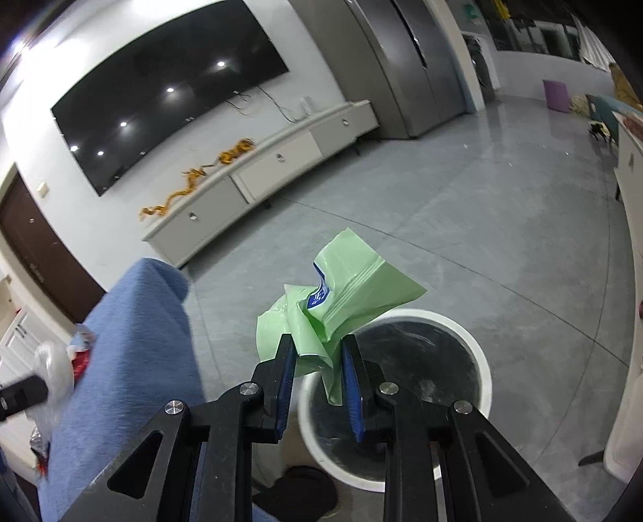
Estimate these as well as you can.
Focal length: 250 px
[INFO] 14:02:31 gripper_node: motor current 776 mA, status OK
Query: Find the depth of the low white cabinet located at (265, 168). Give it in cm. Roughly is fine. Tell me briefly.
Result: 140 cm, roughly.
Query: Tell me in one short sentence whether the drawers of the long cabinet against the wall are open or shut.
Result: The drawers are shut.
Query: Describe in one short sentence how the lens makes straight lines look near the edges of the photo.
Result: The wide-angle lens makes straight lines look curved near the edges.
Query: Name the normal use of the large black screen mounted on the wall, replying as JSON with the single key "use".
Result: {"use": "watching television and videos"}
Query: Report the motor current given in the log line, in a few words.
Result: 776 mA
